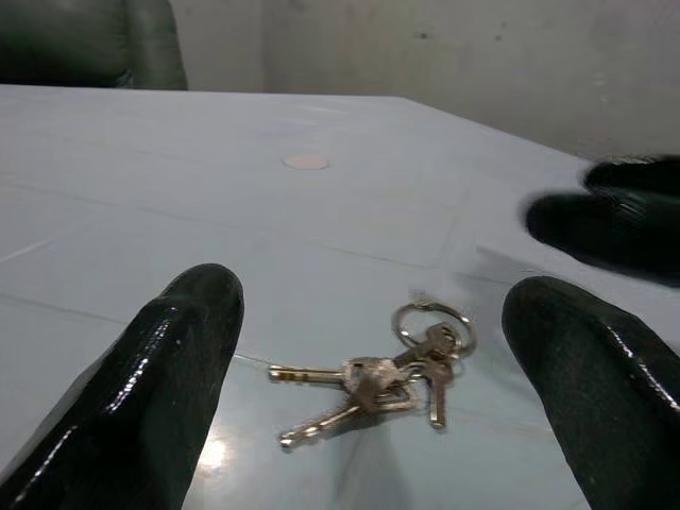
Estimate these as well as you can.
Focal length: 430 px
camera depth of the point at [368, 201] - 372 millimeters
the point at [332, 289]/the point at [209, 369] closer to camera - the point at [209, 369]
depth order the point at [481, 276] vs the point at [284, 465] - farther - the point at [481, 276]
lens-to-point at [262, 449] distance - 156 millimeters
